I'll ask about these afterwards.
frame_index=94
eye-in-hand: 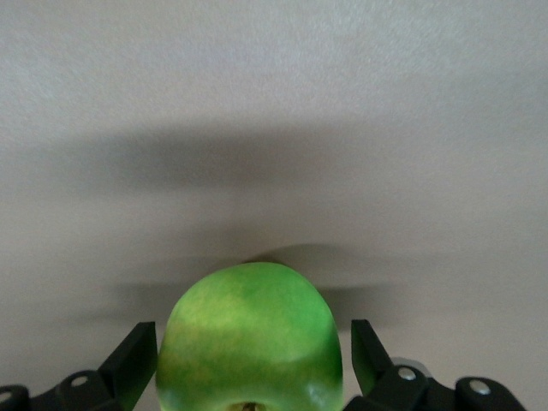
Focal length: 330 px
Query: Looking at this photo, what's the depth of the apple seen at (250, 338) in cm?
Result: 11.8
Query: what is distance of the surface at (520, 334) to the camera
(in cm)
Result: 18.0
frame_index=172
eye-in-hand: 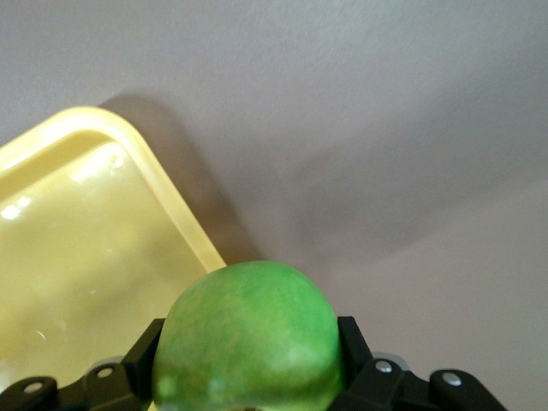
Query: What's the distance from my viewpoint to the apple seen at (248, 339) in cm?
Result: 11.4
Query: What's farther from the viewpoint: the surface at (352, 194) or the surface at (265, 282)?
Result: surface at (352, 194)
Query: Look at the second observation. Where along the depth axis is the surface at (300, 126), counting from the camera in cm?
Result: 22.8
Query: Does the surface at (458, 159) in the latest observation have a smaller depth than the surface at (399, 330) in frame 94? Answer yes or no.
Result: No
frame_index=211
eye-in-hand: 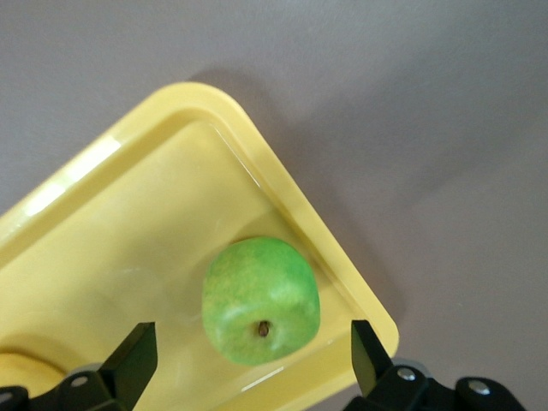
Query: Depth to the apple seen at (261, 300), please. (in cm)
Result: 19.0
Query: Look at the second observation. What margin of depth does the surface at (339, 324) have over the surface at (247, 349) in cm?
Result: 3.2
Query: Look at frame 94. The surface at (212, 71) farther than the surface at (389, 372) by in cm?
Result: 3.7
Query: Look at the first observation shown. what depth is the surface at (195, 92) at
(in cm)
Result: 14.6
